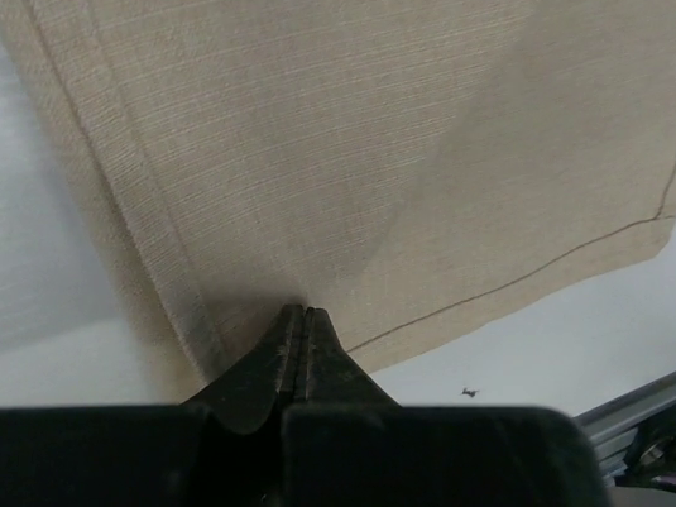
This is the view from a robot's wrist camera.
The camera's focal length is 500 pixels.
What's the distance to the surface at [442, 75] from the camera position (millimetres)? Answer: 146 millimeters
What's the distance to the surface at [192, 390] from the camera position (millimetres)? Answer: 172 millimeters
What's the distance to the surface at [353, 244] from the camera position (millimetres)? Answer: 163 millimeters
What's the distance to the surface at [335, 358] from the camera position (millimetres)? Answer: 100 millimeters
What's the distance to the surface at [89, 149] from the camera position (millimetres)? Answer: 114 millimeters
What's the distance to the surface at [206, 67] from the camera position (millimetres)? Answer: 117 millimeters
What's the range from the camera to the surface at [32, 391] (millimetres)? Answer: 148 millimeters
